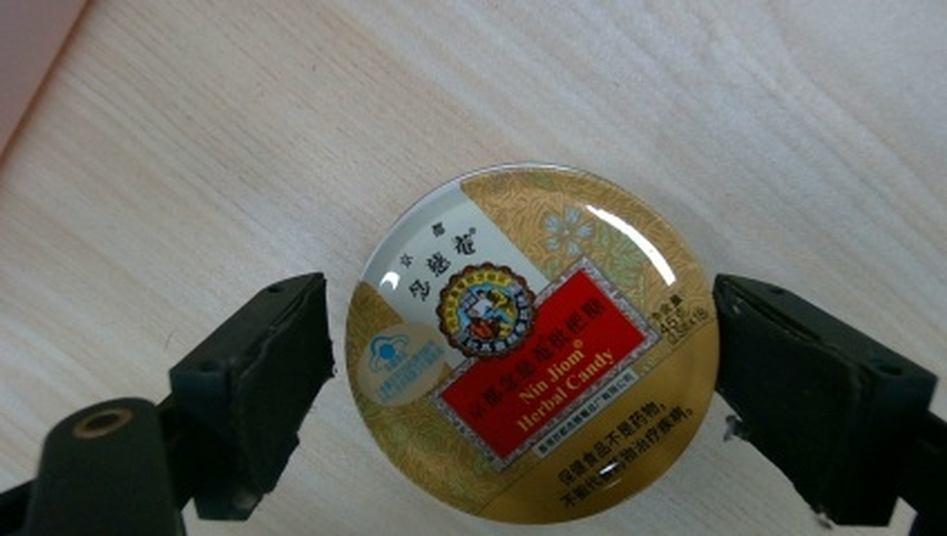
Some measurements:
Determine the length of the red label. About 3.6 cm.
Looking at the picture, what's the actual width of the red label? About 1.5 cm.
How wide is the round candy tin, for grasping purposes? About 6.8 cm.
